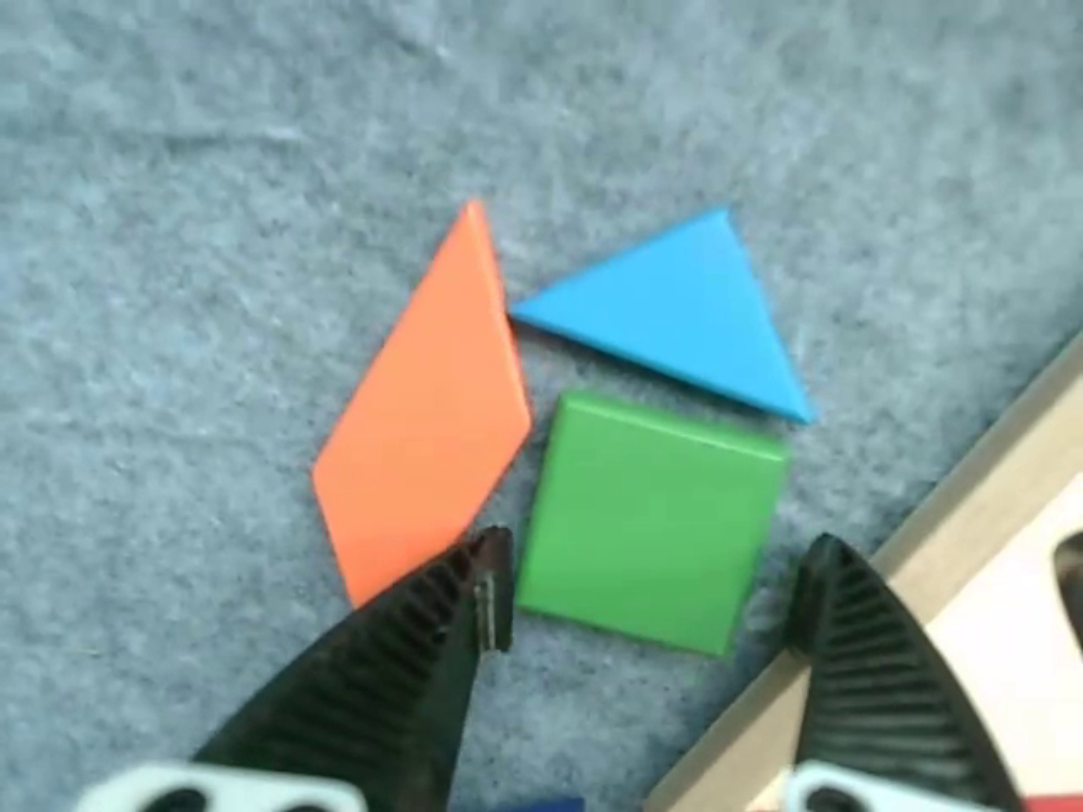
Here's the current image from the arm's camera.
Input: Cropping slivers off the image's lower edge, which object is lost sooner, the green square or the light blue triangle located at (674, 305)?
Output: the green square
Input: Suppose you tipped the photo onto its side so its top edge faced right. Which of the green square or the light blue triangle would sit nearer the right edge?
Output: the light blue triangle
